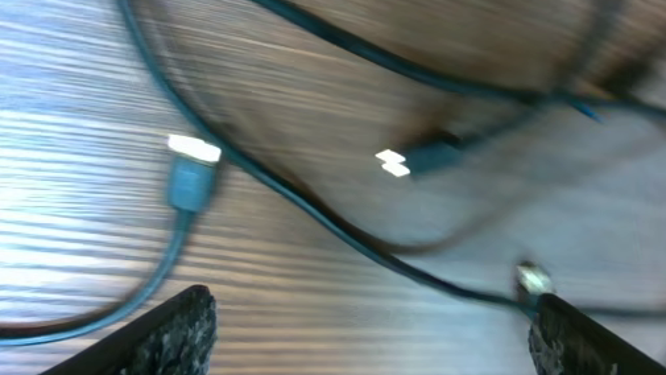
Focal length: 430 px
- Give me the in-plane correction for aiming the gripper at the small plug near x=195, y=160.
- left 62 mm; up 8 mm
